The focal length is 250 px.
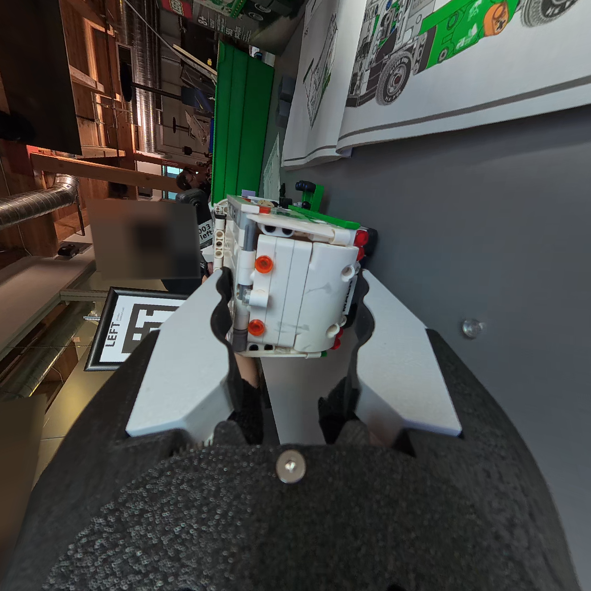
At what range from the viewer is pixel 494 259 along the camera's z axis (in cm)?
9.8

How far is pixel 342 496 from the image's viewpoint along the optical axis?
0.149 ft

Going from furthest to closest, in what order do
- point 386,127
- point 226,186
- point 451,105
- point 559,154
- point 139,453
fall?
point 226,186 → point 386,127 → point 451,105 → point 559,154 → point 139,453

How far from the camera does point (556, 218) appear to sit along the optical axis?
3.20 inches

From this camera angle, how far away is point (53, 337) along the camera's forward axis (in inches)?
126.96

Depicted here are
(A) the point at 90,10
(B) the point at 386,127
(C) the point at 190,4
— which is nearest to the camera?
(B) the point at 386,127

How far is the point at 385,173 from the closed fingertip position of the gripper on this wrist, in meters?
0.09

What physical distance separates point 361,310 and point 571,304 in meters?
0.06

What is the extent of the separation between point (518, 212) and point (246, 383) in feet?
1.39

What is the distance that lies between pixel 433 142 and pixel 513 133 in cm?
3.9

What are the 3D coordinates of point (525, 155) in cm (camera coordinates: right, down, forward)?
(8.3, -5.0, 9.0)

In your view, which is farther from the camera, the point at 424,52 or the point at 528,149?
the point at 424,52

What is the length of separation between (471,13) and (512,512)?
16.8cm

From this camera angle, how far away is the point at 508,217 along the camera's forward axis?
9.4 cm

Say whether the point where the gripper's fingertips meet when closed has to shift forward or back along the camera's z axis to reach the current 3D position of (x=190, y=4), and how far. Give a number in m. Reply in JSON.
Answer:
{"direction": "forward", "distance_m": 0.195}

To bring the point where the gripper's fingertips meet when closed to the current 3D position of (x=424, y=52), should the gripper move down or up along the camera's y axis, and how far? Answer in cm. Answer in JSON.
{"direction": "up", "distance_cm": 10.1}

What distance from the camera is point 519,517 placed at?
1.81 inches

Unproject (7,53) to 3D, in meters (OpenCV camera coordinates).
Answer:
(-3.022, -2.535, 2.600)

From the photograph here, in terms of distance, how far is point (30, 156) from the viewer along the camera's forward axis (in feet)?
9.82

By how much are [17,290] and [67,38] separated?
4765mm

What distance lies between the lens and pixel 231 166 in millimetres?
524

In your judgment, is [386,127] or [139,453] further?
[386,127]

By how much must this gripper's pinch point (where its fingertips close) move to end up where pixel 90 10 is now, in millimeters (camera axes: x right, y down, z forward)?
(-3844, -5318, 4494)

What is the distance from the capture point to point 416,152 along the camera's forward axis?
137mm

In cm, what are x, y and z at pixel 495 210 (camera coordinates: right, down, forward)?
(7.9, -3.4, 9.8)

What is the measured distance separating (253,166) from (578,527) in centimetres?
60.9

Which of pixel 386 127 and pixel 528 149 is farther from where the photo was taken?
pixel 386 127
